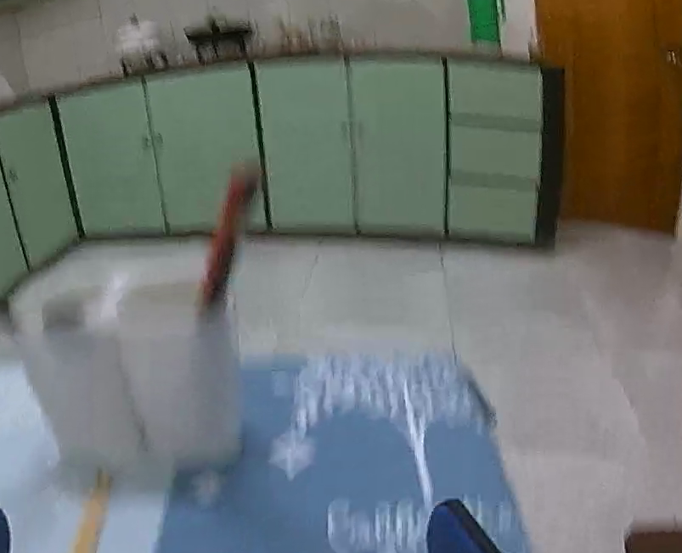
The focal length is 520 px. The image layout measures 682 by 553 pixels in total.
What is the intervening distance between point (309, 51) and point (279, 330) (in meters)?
1.097

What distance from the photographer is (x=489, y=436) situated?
0.363 meters

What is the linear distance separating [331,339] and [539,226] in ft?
3.591

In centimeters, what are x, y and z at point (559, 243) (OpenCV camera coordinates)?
(99.2, -17.6, 221.0)

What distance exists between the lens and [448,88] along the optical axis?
1.861m

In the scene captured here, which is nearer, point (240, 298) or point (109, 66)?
point (240, 298)

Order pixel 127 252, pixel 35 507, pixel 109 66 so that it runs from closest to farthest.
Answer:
pixel 35 507 → pixel 127 252 → pixel 109 66

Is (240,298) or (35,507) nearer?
(35,507)

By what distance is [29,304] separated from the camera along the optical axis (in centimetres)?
171.7

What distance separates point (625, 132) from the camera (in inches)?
90.73

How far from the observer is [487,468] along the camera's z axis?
0.331 metres

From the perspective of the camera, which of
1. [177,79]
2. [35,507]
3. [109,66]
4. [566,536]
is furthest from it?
[109,66]

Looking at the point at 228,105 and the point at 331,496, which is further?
the point at 228,105

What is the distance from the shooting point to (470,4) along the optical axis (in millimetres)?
1792

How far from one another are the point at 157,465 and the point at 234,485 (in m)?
0.060

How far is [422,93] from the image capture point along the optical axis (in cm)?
188.3

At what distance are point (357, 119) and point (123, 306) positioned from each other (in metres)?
1.776

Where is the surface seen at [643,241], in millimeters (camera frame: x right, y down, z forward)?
(1561, -241, 2340)

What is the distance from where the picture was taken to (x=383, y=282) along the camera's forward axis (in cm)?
180.9

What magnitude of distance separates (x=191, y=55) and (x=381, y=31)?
0.938 metres

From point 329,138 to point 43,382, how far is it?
1.821 metres

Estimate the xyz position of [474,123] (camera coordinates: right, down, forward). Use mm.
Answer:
(528, -591, 1902)

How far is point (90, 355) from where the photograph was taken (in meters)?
0.287
